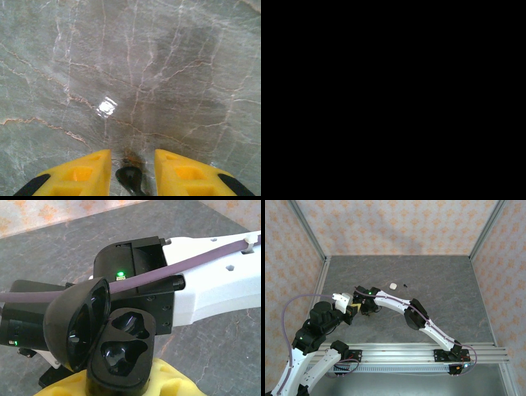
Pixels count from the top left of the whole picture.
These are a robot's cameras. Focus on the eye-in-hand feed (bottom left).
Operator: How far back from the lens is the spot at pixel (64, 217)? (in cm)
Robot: Its depth is about 68.6 centimetres.
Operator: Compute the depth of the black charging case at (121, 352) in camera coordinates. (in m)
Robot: The black charging case at (121, 352) sits about 0.077 metres away.
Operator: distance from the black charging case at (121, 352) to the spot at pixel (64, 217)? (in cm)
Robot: I'd say 70.9 centimetres.
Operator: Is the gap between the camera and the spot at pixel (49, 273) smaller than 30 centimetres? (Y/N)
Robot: N.
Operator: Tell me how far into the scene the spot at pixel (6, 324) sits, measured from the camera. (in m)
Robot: That's 0.178 metres.
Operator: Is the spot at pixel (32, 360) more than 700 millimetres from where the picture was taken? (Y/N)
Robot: N.
